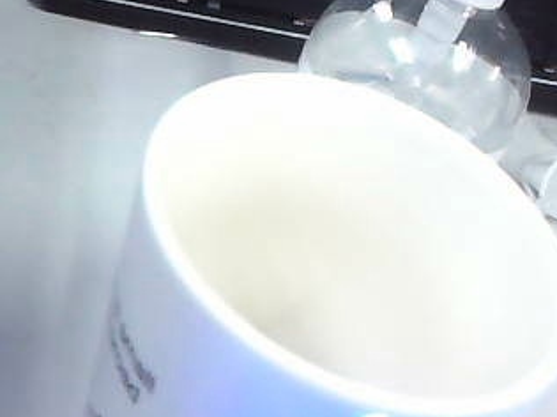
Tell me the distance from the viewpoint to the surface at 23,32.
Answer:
361 mm.
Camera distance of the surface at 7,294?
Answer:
259 mm.
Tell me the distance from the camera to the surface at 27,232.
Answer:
279 mm.
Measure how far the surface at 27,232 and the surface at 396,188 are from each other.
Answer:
151 mm.
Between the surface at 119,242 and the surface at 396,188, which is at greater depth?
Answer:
The surface at 119,242.
